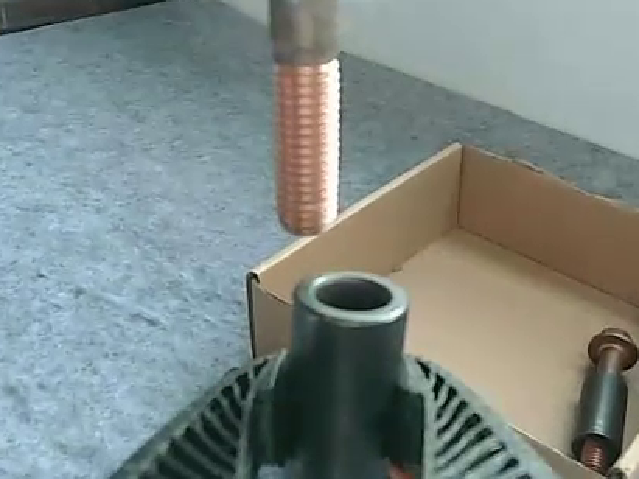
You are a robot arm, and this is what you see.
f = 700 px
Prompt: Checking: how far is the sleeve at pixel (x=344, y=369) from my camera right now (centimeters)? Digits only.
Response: 10.8

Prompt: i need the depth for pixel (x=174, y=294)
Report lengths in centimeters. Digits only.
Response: 34.2

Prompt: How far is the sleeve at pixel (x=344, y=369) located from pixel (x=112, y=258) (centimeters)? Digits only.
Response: 28.1

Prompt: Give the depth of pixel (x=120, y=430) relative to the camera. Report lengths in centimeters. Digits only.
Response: 27.4

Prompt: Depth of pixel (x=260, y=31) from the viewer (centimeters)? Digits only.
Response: 66.6

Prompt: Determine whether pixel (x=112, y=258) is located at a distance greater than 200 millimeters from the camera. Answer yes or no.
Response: Yes

